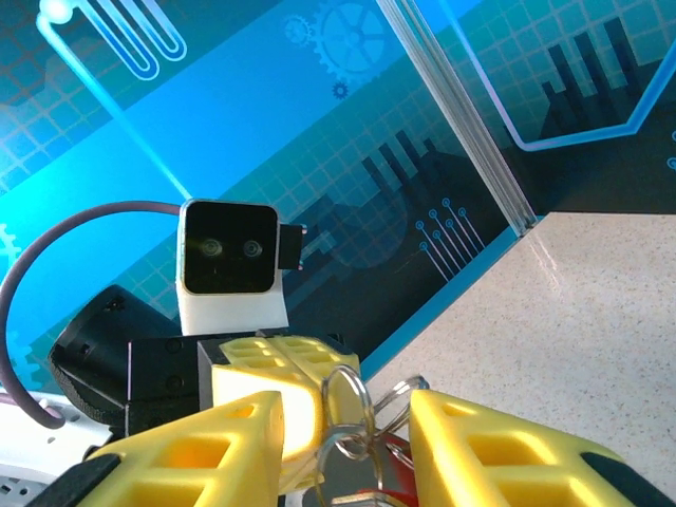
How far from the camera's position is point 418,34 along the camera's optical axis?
2.465 ft

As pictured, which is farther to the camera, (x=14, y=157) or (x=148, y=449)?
(x=14, y=157)

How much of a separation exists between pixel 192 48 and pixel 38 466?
61.4 centimetres

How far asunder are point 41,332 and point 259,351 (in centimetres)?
66.4

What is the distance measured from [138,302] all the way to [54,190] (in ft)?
1.64

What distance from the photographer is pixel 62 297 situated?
64.4 centimetres

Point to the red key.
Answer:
[405,472]

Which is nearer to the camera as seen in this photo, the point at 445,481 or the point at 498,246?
the point at 445,481

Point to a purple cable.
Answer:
(48, 238)

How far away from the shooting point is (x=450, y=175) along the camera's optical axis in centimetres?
83.1

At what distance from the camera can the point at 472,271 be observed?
83.6 centimetres

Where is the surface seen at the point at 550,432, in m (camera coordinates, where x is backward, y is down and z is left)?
(-0.069, 0.030, -0.036)

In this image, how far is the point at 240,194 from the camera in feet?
2.33

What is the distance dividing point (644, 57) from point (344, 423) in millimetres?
606

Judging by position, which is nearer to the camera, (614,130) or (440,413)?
(440,413)

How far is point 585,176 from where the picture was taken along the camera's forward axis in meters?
0.69

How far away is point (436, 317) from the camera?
0.78 metres

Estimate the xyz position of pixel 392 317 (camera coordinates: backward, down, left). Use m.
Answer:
(-0.831, 0.120, -0.106)

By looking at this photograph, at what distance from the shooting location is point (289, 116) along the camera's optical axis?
0.72m

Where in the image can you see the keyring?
(342,445)
